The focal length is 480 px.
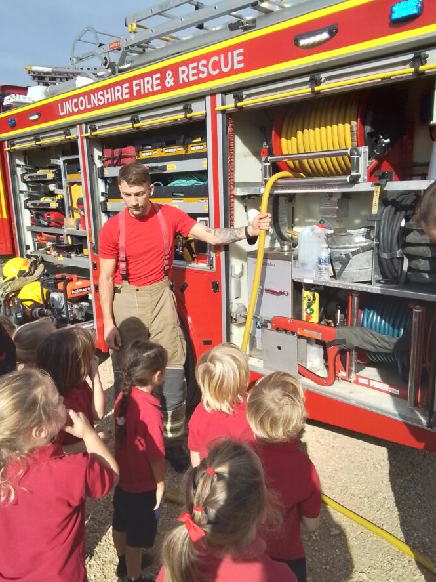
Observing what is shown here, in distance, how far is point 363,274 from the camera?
2944 mm

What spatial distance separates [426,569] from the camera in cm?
233

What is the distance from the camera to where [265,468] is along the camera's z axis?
171 centimetres

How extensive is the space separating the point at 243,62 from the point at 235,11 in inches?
22.4

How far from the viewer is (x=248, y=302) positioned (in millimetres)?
3591

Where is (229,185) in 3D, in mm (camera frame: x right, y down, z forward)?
(76, -725, 3304)

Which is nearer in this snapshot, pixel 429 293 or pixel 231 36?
pixel 429 293

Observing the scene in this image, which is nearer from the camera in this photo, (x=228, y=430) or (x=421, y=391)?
(x=228, y=430)

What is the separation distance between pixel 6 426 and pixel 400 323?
2.33 metres

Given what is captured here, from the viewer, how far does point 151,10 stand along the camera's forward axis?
377cm

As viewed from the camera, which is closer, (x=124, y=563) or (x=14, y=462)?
(x=14, y=462)

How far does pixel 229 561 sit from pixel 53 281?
4434 mm

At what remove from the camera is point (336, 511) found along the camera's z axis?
276 cm

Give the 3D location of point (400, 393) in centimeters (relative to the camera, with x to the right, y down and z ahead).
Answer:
(108, 60, 287)

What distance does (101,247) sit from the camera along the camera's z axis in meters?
3.22

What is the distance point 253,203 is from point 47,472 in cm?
255

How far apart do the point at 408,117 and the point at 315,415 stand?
2.02 meters

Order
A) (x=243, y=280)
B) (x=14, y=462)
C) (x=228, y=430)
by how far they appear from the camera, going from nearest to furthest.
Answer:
(x=14, y=462), (x=228, y=430), (x=243, y=280)

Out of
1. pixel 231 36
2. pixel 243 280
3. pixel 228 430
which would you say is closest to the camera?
pixel 228 430

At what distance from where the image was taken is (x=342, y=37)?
2499mm

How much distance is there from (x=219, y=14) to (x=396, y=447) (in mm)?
3199

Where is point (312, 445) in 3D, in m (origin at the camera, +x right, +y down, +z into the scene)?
(0.66, 1.09, 3.42)

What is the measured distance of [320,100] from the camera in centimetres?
313
